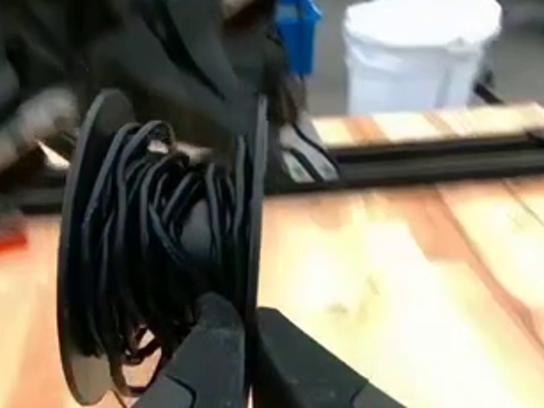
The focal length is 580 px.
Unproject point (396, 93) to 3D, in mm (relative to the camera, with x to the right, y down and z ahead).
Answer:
(350, -318, 1736)

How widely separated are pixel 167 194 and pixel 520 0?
3.99m

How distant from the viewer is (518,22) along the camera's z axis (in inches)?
137.96

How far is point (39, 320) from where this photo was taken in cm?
45.9

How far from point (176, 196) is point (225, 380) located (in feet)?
0.18

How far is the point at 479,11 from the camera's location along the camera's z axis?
5.698 feet

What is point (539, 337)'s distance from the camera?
0.46m

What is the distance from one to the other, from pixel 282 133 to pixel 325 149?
0.07 metres

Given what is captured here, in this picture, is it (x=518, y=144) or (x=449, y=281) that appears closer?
(x=449, y=281)

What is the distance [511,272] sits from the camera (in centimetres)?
52.7

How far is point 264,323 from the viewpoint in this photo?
9.4cm

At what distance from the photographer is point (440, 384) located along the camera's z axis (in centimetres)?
42.0

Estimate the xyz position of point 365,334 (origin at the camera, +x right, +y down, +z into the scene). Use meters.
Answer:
(0.072, 0.103, 0.459)

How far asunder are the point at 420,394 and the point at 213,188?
0.34 meters

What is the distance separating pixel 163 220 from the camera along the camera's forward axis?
11.8 cm

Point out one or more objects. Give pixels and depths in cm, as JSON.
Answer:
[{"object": "coil", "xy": [139, 245], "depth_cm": 11.7}]

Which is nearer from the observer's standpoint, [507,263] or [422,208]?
[507,263]

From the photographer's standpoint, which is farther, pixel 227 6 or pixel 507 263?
pixel 507 263
